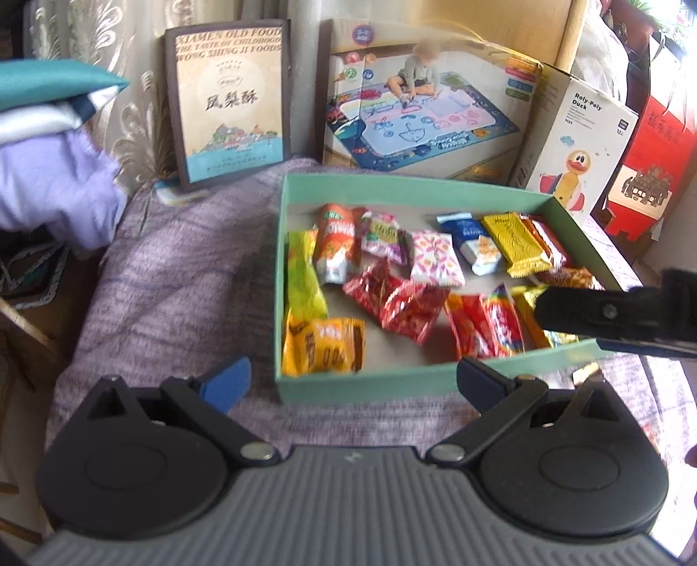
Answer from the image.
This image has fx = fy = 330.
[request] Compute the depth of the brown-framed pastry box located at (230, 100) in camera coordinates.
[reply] 14 inches
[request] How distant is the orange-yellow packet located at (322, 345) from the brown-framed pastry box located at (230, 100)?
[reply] 13 inches
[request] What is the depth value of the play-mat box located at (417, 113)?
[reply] 16 inches
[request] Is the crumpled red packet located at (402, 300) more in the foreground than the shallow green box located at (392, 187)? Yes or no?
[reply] yes
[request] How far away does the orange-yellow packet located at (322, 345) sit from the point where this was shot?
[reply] 9 inches
